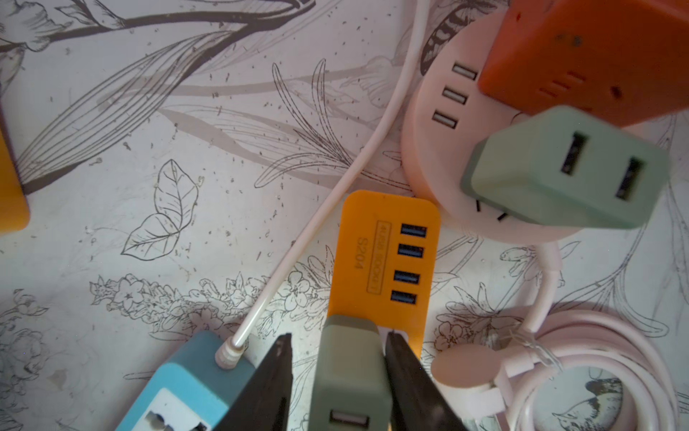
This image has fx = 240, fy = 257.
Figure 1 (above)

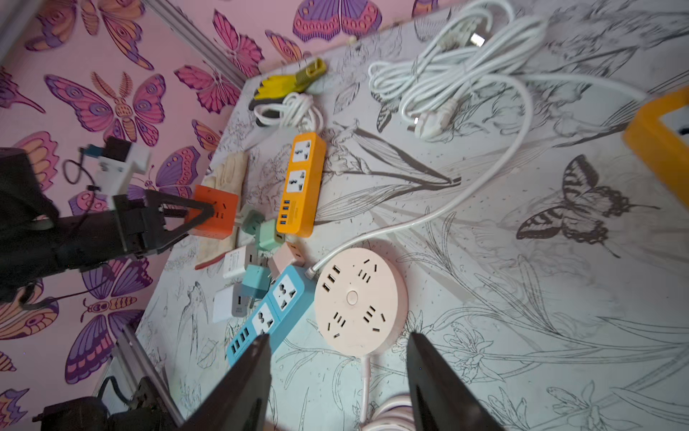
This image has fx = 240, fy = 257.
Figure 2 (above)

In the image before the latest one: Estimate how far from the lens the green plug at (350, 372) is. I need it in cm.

7.7 cm.

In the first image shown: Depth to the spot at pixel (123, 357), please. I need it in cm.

15.8 cm.

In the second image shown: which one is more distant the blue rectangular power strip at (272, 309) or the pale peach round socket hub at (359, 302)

The blue rectangular power strip.

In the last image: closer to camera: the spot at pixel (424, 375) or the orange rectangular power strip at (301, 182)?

The spot at pixel (424, 375).

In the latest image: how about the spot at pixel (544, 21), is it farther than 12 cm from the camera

Yes.

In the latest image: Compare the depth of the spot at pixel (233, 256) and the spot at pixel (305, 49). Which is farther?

The spot at pixel (305, 49).

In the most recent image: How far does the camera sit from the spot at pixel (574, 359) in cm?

18.5 cm.

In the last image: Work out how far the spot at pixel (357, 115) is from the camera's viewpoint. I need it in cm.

41.2 cm.

